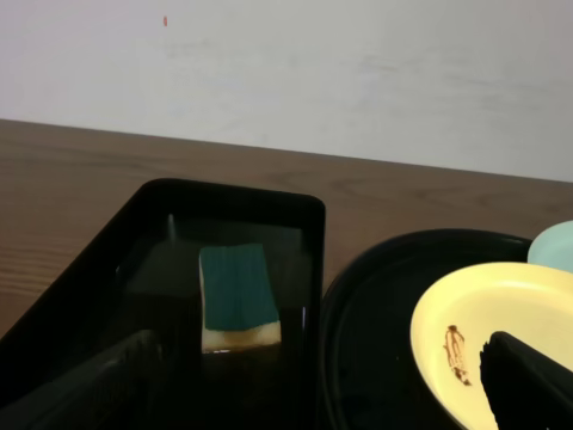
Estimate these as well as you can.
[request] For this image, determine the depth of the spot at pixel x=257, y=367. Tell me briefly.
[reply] The depth is 27.8cm.
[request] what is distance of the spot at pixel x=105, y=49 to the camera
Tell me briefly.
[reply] About 56.6cm.
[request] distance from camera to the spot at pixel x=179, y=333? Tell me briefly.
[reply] It's roughly 29.9cm from the lens.
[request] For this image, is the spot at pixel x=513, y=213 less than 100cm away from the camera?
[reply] Yes
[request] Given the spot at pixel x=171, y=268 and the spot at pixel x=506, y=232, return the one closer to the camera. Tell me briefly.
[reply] Going with the spot at pixel x=171, y=268.
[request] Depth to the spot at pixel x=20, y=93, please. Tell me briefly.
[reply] Roughly 61.2cm.
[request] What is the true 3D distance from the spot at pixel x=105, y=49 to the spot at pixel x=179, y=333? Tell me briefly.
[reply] Close to 45.2cm.
